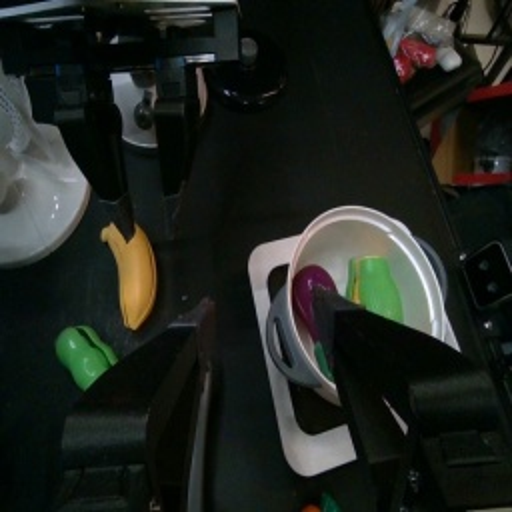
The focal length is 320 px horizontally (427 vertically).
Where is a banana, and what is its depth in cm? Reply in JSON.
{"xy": [137, 259], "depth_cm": 27.0}
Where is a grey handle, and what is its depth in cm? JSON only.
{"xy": [297, 369], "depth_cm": 21.1}
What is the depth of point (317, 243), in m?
0.252
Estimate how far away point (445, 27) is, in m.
0.860
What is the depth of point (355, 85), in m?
0.400
